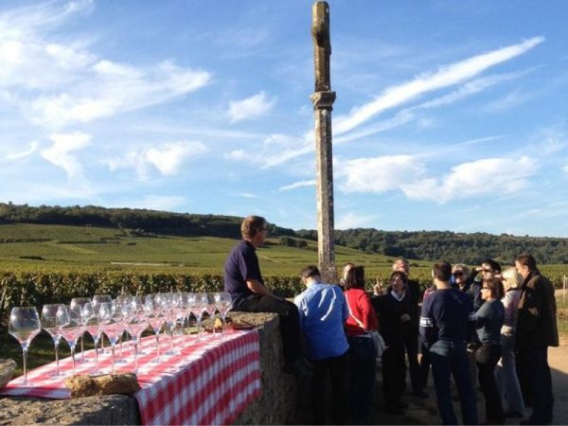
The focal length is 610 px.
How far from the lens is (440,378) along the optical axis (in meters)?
6.45

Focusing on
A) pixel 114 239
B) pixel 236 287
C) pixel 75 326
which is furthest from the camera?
pixel 114 239

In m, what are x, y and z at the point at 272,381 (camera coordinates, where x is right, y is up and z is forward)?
(-0.11, -1.63, 5.88)

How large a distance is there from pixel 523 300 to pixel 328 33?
5958 mm

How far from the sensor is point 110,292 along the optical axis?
2622 centimetres

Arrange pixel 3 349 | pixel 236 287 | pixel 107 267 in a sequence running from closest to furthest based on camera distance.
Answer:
1. pixel 236 287
2. pixel 3 349
3. pixel 107 267

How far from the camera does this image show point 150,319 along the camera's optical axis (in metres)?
4.06

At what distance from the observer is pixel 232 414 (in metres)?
4.29

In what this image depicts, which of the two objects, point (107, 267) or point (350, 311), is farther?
point (107, 267)

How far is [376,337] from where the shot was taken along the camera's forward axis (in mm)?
7641

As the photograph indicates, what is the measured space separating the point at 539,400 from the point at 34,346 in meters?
9.46

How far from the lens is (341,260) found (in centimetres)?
5619

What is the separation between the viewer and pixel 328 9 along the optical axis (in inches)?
426

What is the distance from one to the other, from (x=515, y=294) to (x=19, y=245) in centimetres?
5988

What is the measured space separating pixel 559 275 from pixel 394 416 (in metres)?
36.5

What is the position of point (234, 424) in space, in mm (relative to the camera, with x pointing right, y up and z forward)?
(-359, -1529, 4375)

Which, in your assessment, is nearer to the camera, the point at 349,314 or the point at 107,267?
the point at 349,314

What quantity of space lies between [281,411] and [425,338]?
1.97 meters

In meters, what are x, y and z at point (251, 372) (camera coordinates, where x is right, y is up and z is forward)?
(-0.27, -1.30, 4.94)

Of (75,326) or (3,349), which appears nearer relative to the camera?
(75,326)

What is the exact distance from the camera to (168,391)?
3016 millimetres

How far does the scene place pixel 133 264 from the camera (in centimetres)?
4862

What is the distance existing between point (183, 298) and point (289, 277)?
26.0m
